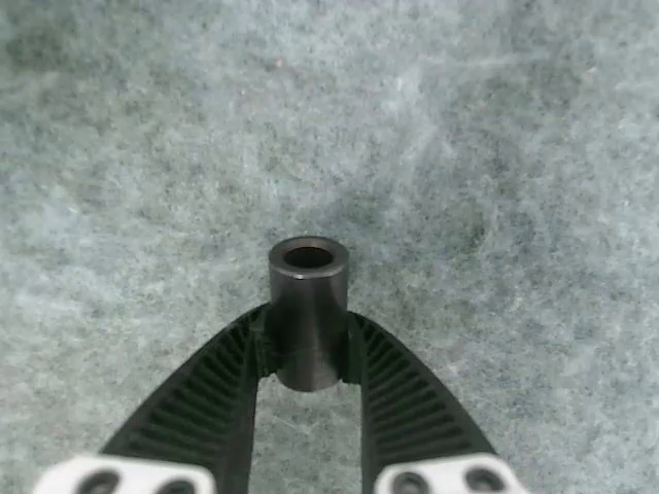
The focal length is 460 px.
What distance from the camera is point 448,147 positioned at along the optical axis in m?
0.14

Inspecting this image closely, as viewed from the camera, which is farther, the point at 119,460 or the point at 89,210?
the point at 89,210

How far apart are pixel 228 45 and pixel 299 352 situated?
0.281ft

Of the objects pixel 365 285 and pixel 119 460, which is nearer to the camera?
pixel 119 460

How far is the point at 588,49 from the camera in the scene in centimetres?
14.0

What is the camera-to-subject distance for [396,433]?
0.09 metres

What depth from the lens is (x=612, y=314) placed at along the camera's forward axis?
5.89 inches

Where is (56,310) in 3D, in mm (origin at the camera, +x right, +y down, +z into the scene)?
(-80, 18, 131)

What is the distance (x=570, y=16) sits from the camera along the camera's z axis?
0.14 m

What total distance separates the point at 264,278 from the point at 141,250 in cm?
3.5

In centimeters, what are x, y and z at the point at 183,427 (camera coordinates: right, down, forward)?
(-2.8, 3.3, 8.5)

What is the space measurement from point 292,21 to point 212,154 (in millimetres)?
44

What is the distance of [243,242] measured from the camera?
0.441 feet

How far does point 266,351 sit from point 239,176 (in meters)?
0.05

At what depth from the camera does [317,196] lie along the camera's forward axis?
136mm

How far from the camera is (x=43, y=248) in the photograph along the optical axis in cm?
12.9

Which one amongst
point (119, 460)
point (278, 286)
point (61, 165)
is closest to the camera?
point (119, 460)

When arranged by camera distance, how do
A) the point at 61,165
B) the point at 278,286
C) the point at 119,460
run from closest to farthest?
the point at 119,460, the point at 278,286, the point at 61,165

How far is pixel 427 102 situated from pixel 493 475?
0.10 m

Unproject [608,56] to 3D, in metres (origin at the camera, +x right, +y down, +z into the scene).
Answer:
(0.081, -0.058, 0.141)

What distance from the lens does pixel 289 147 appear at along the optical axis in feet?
0.44

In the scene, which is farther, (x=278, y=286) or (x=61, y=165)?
(x=61, y=165)

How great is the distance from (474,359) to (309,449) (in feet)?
0.19
